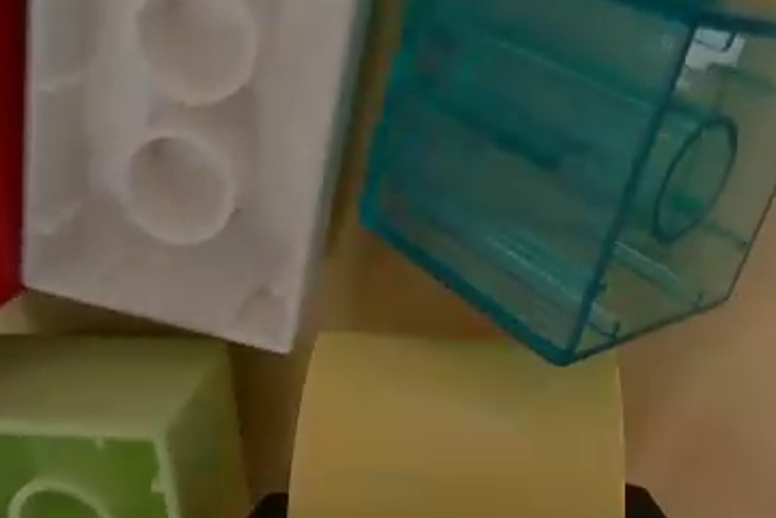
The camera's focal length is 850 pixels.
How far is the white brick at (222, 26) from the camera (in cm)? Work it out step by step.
True span ≈ 3.4 cm
Edge pixels: (32, 20), (360, 31)
Span in the image = sqrt((360 - 32)^2 + (31 - 20)^2) = 328 px
Distance = focal length * true span / span in the image = 850 * 3.4 / 328 = 8.8 cm
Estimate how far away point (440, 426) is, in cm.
8.1
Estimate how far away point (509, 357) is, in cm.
8.8
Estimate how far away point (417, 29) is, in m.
0.083
